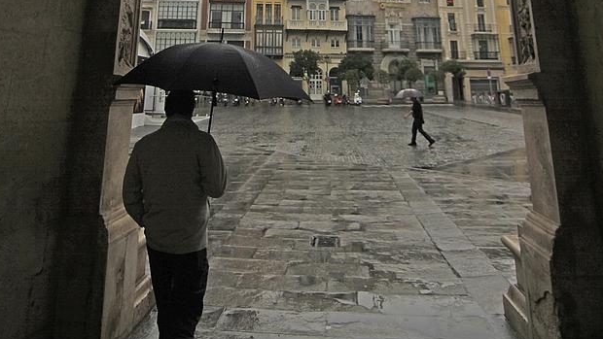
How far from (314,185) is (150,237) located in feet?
17.3

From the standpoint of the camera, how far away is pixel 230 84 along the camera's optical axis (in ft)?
5.83

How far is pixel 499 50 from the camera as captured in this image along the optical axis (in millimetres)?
43214

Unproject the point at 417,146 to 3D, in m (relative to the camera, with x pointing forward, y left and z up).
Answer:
(11.86, -3.88, 0.78)

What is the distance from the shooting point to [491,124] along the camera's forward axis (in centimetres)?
1790

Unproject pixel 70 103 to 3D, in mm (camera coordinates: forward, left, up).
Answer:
(1978, 1285, 368)

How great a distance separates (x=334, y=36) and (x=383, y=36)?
630 cm

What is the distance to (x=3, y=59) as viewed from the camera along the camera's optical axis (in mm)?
1633

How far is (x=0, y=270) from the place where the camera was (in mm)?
1661

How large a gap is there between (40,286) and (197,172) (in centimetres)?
107

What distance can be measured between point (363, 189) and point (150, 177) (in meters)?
5.19

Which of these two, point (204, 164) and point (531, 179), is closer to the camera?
point (204, 164)

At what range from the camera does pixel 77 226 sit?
1980mm

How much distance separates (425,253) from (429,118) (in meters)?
19.8

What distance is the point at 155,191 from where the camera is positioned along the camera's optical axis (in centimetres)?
170

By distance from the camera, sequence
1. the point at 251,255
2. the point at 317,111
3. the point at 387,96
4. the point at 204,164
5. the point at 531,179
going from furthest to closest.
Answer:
the point at 387,96 > the point at 317,111 > the point at 251,255 > the point at 531,179 > the point at 204,164

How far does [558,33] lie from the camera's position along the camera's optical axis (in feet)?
6.58

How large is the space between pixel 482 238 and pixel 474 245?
30 centimetres

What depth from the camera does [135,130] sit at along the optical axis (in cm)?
1629

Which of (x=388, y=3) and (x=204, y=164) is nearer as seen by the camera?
(x=204, y=164)

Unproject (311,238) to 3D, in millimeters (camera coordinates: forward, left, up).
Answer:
(4130, -119, -803)

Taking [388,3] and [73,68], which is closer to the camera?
[73,68]

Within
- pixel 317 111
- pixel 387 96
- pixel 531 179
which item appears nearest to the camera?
pixel 531 179
